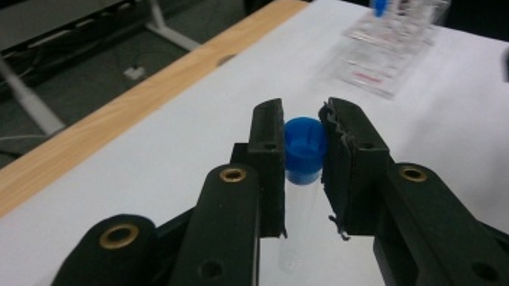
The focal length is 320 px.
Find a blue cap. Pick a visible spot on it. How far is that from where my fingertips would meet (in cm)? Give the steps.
Where the fingertips would meet: pixel (301, 136), depth ~ 11.4 cm
Blue cap: pixel (304, 149), depth ~ 9.0 cm
Forward = object depth - fingertip depth = 9.0 - 11.4 = -2.4 cm
Right of the fingertips ~ -0.1 cm
Down from the fingertips ~ 0.2 cm
Straight-line distance = sqrt(forward**2 + right**2 + down**2) = sqrt((-2.4)**2 + (-0.1)**2 + 0.2**2) = 2.4 cm
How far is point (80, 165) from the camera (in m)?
0.36
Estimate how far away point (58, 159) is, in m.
0.39
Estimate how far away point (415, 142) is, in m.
0.35
